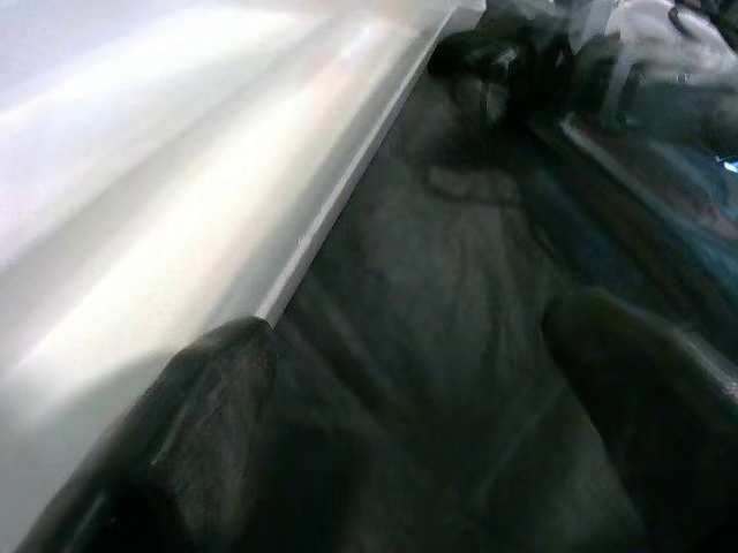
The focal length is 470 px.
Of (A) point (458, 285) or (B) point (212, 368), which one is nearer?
(B) point (212, 368)

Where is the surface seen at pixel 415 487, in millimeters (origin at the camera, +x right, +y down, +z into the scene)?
(13, 69, 151)

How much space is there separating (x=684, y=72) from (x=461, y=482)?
273 millimetres

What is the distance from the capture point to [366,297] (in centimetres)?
18.7

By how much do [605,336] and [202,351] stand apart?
0.225 ft

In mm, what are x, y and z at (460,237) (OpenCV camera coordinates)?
(42, -18, 226)

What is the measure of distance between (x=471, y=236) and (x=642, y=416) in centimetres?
16.4

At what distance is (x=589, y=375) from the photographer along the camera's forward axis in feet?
0.281

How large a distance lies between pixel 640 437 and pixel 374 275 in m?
0.134

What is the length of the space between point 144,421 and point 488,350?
0.149m

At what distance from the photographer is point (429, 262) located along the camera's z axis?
0.696 ft

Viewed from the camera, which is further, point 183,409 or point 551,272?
point 551,272

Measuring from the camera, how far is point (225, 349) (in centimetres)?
7.9

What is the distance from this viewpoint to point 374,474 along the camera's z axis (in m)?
0.149

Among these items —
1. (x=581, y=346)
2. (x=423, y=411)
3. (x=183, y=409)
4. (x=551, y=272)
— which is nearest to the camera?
(x=183, y=409)

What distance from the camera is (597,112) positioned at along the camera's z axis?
0.289m

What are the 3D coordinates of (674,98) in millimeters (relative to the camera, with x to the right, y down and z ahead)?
(176, -104, 272)

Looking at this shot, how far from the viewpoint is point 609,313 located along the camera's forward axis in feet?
0.276

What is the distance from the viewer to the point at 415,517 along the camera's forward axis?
145 mm

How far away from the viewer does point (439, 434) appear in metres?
0.164

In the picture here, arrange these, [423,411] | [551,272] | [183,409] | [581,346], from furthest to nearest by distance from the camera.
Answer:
[551,272]
[423,411]
[581,346]
[183,409]

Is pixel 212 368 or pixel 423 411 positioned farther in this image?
pixel 423 411

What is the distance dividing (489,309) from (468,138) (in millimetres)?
121
